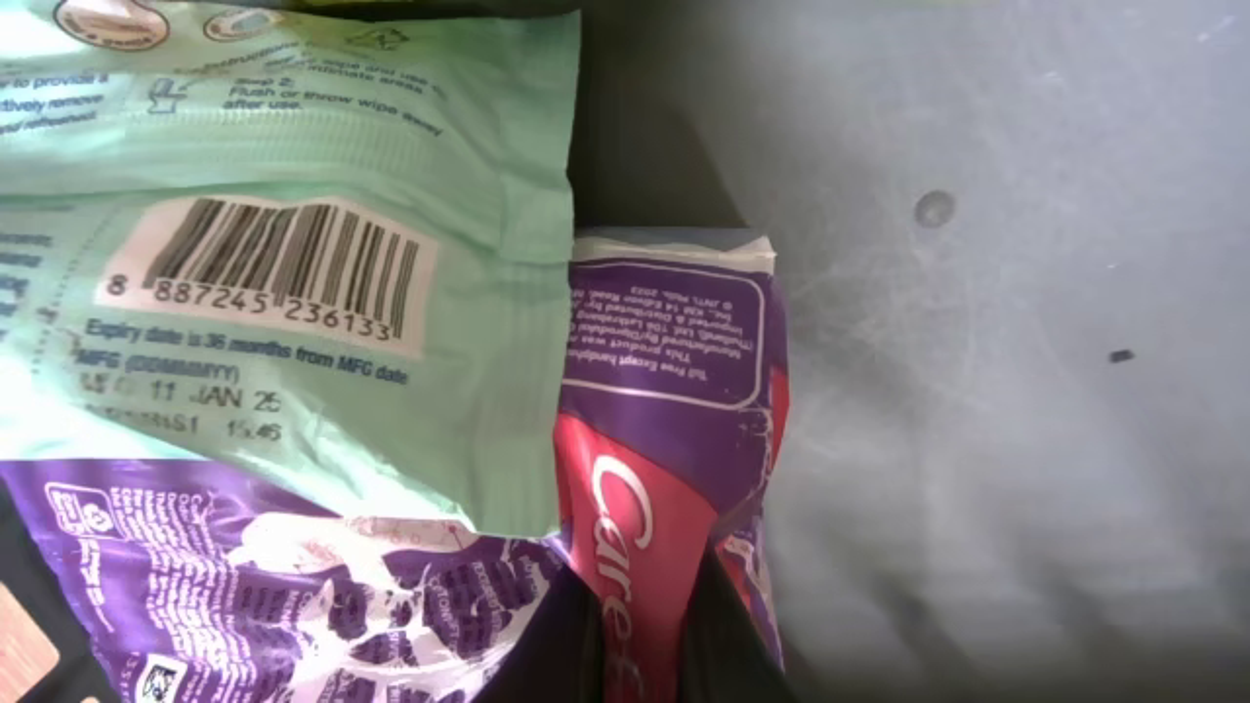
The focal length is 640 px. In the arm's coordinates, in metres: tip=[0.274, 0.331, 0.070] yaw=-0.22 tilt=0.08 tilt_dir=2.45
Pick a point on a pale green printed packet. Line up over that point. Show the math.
Pale green printed packet: pixel (288, 204)
Spot straight below the gripper: (640, 419)
Gap right in the picture: about -0.037 m
Gap up in the picture: about 0.056 m
Picture right, in the arm's axes = (cos(yaw), sin(yaw)) = (cos(-0.22), sin(-0.22)) = (0.976, -0.218)
Picture up, in the arm's axes = (-sin(yaw), cos(yaw)) = (0.218, 0.976)
Move = gap right * picture right + gap up * picture up = -0.037 * (0.976, -0.218) + 0.056 * (0.218, 0.976) = (-0.024, 0.063) m
Goal = tip + move = (0.274, 0.331) + (-0.024, 0.063) = (0.250, 0.394) m
Length of the move = sqrt((-0.024)^2 + 0.063^2) = 0.067 m
Lined up before moving (within 0.02 m)? 0.067 >= 0.02, so no
